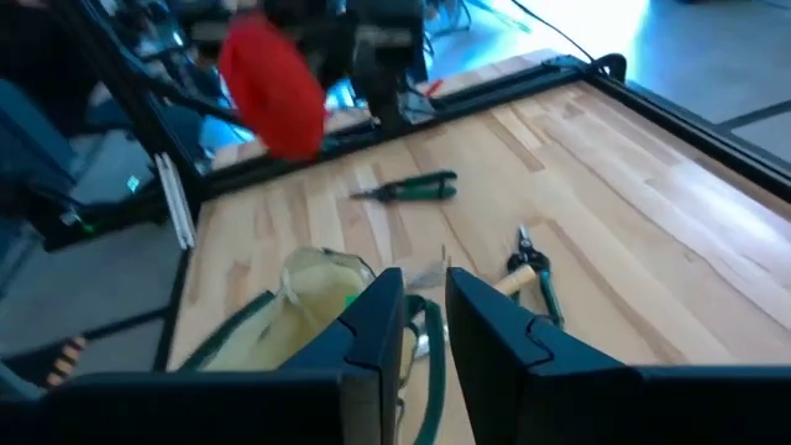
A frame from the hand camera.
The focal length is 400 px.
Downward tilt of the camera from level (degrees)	42
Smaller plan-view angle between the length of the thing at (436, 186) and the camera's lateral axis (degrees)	11
